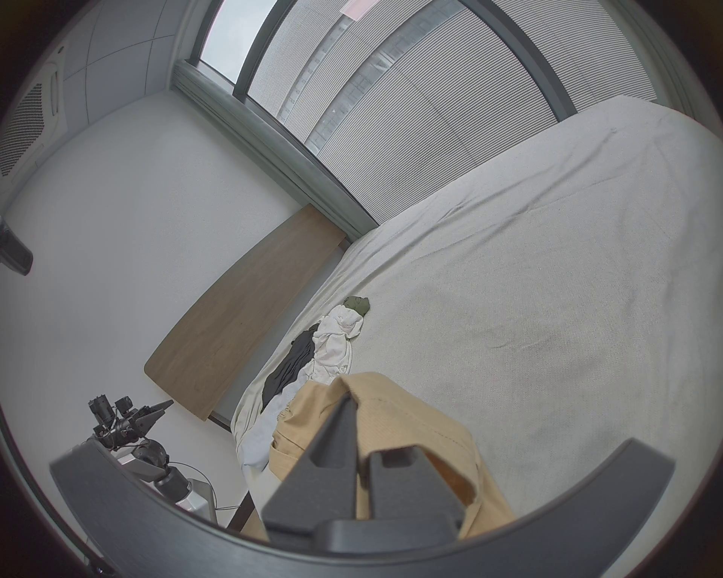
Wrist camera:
Along the viewing direction, how far away is pixel 454,193 in inches?

Roughly 28.6 inches

Between pixel 479,210 and pixel 454,193, what's the distance in inches?

Roughly 12.3 inches

Identify whichever of pixel 433,291 and pixel 394,143 lies farther from the camera.

Pixel 394,143

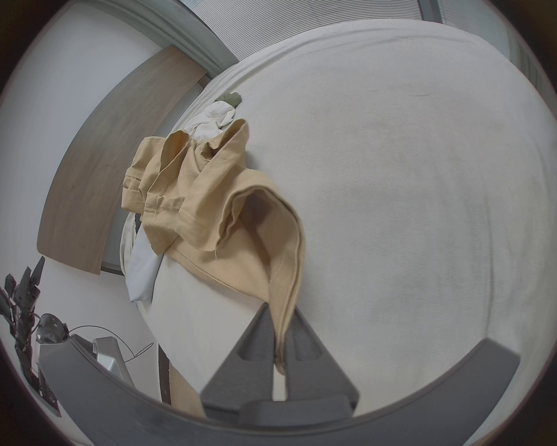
Along the viewing direction, how far away is pixel 410,227 in inches?

Roughly 3.5 inches

Between pixel 179,311 and pixel 410,227, what's the distance in inches?

Roughly 11.7 inches

Identify whichever of pixel 216,129 and pixel 179,311 lies farther from the camera.

Pixel 216,129

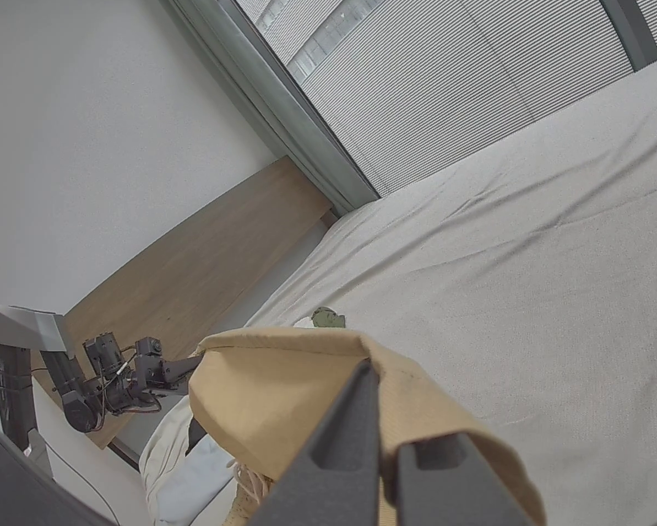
Along the viewing direction, how far away is pixel 548,215 in inches?

Roughly 15.7 inches

Between pixel 154,39 and pixel 184,183, what's the distance in inches?

Roughly 36.5 inches

Identify whichever of pixel 154,39 and pixel 514,211 lies farther from the camera.

Pixel 154,39

